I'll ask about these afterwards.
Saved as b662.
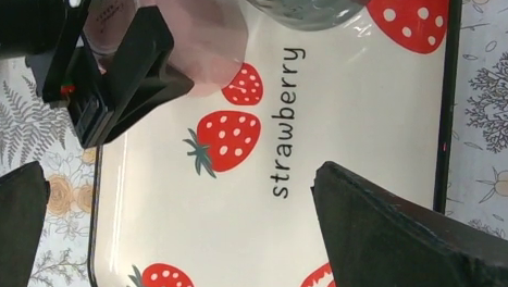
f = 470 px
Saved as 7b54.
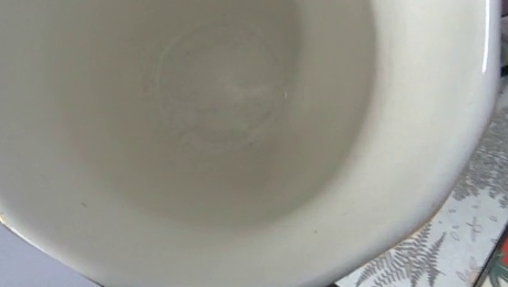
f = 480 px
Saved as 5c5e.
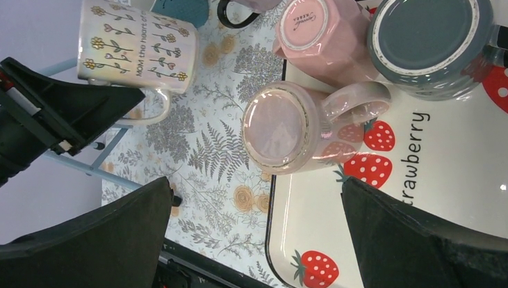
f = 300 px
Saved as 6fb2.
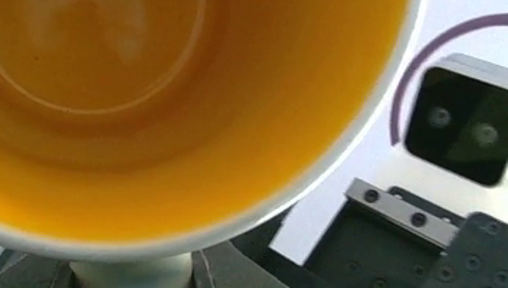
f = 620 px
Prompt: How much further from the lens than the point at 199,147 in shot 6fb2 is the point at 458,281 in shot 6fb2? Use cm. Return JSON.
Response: {"answer_cm": 11.5}

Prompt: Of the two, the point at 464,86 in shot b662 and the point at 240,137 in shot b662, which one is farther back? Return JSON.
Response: {"answer": "point at 240,137 in shot b662"}

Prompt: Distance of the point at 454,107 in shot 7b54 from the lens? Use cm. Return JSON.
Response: {"answer_cm": 8.1}

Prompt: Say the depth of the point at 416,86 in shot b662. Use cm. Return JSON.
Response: {"answer_cm": 31.0}

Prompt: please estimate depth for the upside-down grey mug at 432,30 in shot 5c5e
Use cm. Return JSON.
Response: {"answer_cm": 21.5}

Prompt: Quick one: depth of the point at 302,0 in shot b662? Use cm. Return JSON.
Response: {"answer_cm": 27.0}

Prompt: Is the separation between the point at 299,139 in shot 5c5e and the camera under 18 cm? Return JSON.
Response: {"answer": false}

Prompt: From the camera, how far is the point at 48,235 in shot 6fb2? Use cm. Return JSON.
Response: {"answer_cm": 7.5}

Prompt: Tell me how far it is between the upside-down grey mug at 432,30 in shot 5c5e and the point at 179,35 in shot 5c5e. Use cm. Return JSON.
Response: {"answer_cm": 24.2}

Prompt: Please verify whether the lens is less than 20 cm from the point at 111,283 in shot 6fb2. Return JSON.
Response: {"answer": true}

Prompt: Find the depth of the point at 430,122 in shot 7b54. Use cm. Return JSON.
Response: {"answer_cm": 8.5}

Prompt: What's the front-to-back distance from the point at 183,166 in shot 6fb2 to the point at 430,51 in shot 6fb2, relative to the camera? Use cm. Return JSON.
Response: {"answer_cm": 61.3}

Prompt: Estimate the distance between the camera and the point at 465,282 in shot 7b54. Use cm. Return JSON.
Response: {"answer_cm": 40.1}

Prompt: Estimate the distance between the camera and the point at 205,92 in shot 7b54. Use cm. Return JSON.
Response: {"answer_cm": 12.4}

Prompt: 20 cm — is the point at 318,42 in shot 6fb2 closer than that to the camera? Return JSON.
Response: {"answer": true}

